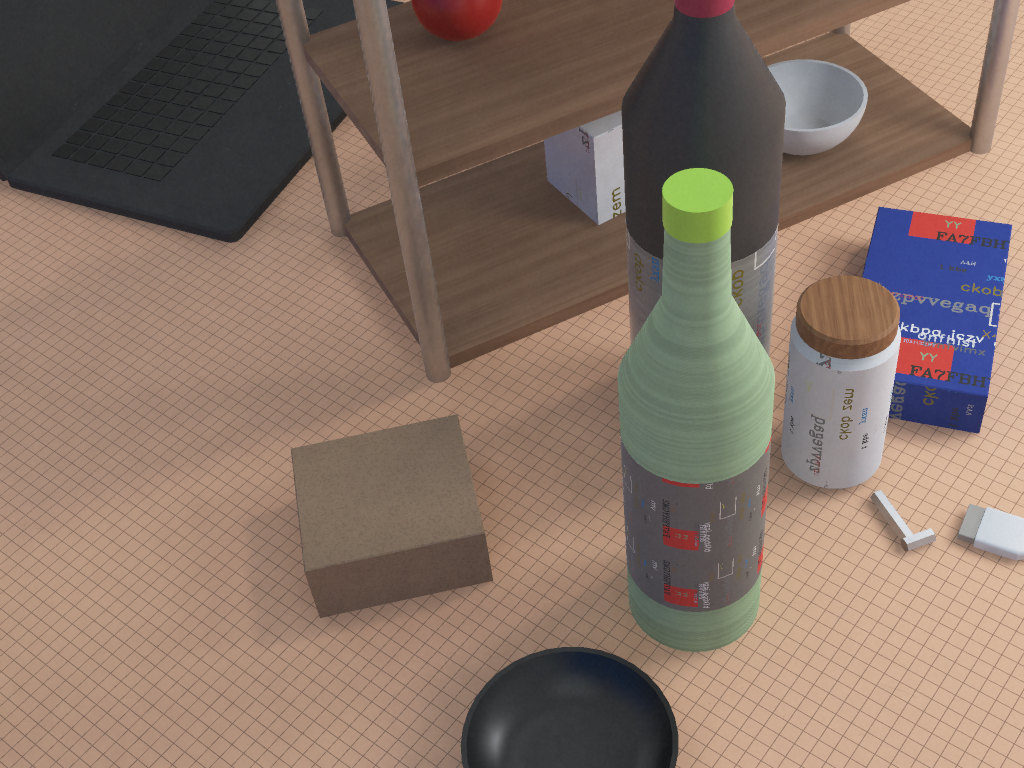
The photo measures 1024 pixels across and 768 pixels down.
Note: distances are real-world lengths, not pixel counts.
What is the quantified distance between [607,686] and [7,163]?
69.5cm

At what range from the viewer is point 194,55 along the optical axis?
4.034ft

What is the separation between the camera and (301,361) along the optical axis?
3.169ft

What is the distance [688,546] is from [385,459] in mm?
213

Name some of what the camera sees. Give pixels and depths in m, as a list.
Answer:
- box (941, 311): 0.893 m
- bowl (818, 104): 1.081 m

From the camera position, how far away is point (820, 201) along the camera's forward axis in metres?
1.02

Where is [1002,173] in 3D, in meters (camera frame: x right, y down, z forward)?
(0.371, -0.159, 1.038)

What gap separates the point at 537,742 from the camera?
741 millimetres

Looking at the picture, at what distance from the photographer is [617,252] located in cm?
99.8

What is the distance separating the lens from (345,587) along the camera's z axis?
0.80 m

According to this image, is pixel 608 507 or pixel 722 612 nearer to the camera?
pixel 722 612

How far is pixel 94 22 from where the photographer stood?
1207 millimetres

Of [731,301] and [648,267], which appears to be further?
[648,267]

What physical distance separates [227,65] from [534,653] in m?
0.68

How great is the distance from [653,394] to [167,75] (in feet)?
2.40

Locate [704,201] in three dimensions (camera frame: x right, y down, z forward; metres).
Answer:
(0.081, -0.077, 0.579)

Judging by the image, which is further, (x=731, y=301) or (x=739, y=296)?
(x=739, y=296)

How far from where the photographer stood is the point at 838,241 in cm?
100.2
